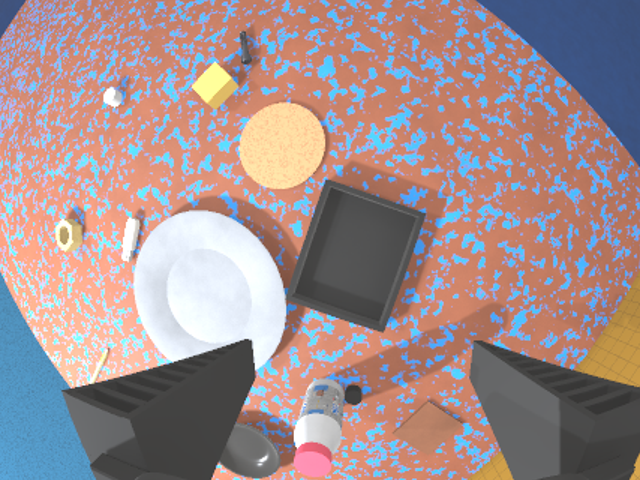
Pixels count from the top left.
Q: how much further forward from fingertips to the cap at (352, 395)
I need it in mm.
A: approx. 200 millimeters
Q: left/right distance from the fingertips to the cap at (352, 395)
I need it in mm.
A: left 11 millimeters
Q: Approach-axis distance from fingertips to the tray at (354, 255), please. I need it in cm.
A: approx. 21.9 centimeters
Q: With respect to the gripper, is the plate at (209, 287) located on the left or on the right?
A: left
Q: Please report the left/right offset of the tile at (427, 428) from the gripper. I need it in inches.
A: right 3.0 inches
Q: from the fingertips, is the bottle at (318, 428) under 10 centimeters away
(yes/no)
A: no
